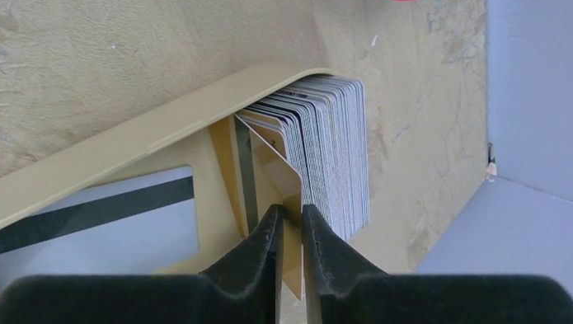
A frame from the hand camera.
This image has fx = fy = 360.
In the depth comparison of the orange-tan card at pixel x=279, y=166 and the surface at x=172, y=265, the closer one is the orange-tan card at pixel x=279, y=166.
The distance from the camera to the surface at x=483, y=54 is 0.344 meters.
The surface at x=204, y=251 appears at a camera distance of 0.205 meters.
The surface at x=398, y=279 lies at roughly 0.033 meters from the camera.
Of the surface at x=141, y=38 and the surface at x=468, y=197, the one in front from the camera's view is the surface at x=141, y=38.
